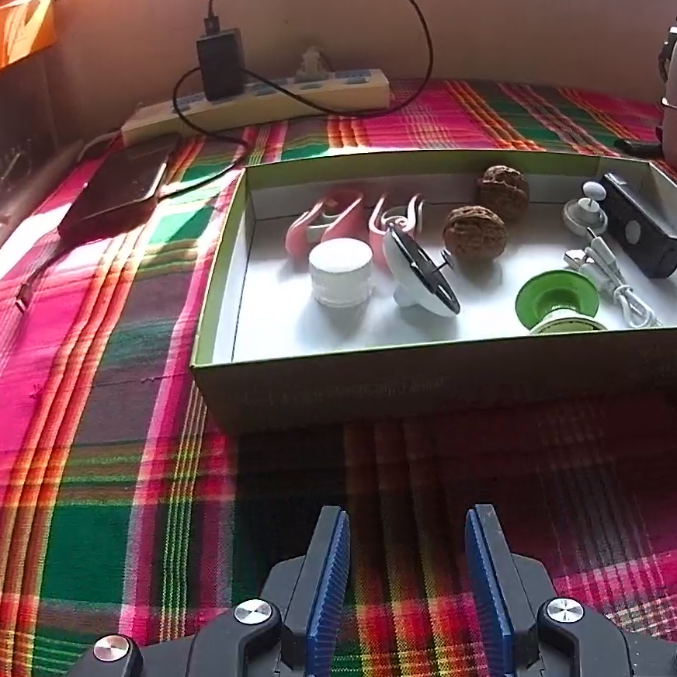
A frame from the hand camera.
[request] Along the camera's depth axis, is the power strip @ column 351, row 89 closer or farther than the white cap @ column 342, row 261?
a. closer
b. farther
[reply] b.
[request] To get to the power strip @ column 351, row 89, does the white cap @ column 342, row 261 need to travel up or down in the frame?
a. up
b. down
[reply] a.
[request] Is the white cap @ column 342, row 261 wider than 5 cm in width?
a. No
b. Yes
[reply] a.
